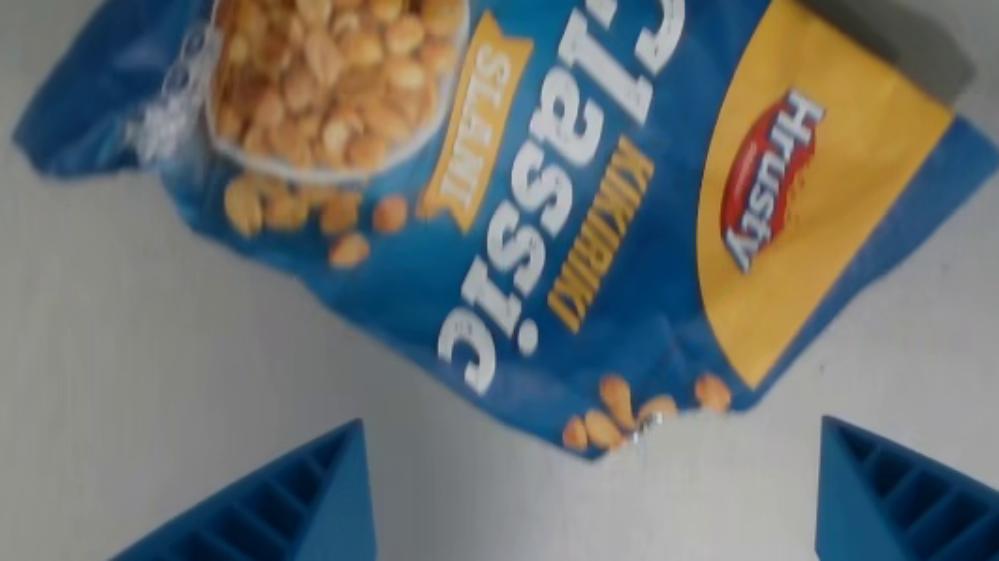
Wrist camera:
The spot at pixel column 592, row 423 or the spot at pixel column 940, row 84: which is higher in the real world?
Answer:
the spot at pixel column 592, row 423
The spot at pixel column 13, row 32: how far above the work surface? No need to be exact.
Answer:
0 cm
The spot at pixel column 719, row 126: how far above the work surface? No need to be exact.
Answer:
2 cm
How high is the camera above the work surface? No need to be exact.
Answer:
33 cm
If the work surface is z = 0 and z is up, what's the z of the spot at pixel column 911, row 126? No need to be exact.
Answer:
3 cm
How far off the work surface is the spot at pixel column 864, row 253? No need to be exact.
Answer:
3 cm
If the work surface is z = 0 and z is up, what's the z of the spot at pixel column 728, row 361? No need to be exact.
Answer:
3 cm
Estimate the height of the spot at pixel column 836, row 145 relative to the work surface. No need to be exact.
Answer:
3 cm
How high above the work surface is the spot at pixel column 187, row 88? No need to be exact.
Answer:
4 cm
